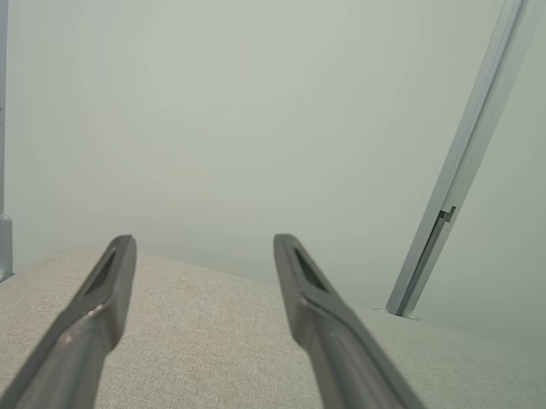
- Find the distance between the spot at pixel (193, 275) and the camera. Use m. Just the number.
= 0.499
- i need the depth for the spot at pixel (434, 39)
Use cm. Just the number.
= 64.6
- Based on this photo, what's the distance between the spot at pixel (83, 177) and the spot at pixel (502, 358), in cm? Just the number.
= 78.4
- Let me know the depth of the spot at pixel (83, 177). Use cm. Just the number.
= 72.2
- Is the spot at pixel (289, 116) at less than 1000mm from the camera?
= Yes
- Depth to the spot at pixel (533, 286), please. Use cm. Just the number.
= 81.2
